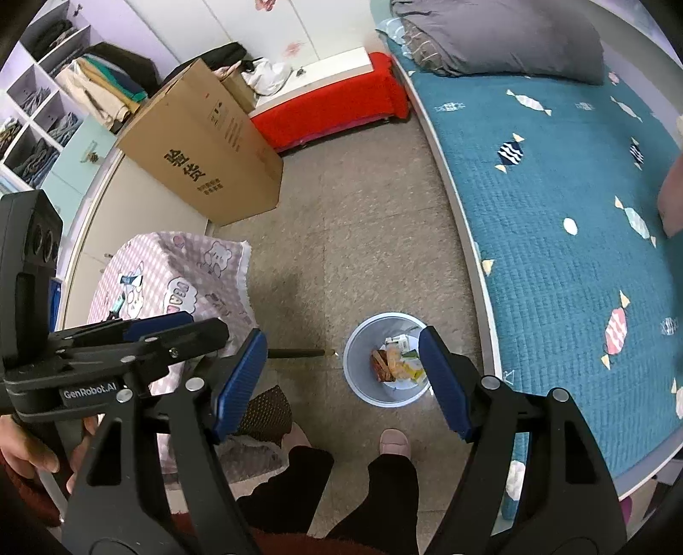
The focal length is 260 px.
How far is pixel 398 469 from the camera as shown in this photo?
563 mm

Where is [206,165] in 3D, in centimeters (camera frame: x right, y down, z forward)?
(-62.4, -44.2, 102.5)

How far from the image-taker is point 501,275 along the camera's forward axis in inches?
17.77

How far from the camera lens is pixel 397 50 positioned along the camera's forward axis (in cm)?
92.1

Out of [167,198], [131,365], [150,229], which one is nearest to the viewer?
[131,365]

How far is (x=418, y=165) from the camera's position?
114.6cm

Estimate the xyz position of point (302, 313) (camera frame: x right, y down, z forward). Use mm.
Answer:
(-166, 207, 1055)

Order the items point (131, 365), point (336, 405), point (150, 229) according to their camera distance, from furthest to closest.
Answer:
point (150, 229), point (336, 405), point (131, 365)

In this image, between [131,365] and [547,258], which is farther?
[547,258]

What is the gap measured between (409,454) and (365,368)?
1.191 feet

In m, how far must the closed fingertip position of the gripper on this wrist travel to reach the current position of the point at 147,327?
0.14

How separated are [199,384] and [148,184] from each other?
1375 millimetres

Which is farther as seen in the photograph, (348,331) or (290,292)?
(290,292)

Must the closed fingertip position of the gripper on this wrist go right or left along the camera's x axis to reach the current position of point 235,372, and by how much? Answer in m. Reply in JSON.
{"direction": "left", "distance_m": 0.038}

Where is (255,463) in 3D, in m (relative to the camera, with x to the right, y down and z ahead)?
(-0.254, 0.580, 0.564)

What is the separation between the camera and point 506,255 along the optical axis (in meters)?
0.46

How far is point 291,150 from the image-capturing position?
1.51m

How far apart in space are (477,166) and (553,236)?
254 mm

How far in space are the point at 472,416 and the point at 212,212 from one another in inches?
60.49

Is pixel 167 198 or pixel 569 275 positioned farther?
pixel 167 198

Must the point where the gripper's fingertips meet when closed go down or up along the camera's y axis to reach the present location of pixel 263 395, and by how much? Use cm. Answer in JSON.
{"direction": "down", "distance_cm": 33.0}

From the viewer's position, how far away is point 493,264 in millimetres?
468

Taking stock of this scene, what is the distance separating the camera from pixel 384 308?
952 millimetres

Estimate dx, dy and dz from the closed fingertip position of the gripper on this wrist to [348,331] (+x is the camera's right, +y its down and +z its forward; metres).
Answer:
(0.016, 0.218, 0.834)

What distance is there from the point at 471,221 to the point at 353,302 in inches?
23.08

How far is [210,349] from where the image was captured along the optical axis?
128 millimetres

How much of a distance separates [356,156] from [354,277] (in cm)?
66.9
